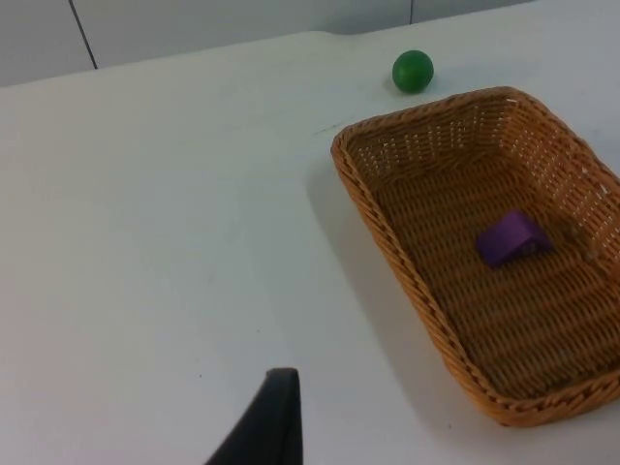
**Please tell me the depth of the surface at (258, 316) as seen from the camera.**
About 0.48 m from the camera.

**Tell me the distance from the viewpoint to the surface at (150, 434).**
It's roughly 0.42 m from the lens.

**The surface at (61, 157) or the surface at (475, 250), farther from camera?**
The surface at (61, 157) is more distant.

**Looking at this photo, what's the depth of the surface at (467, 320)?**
Close to 0.46 m.

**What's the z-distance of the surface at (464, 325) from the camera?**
Depth: 0.46 m.

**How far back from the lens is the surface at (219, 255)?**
The depth is 0.52 m.

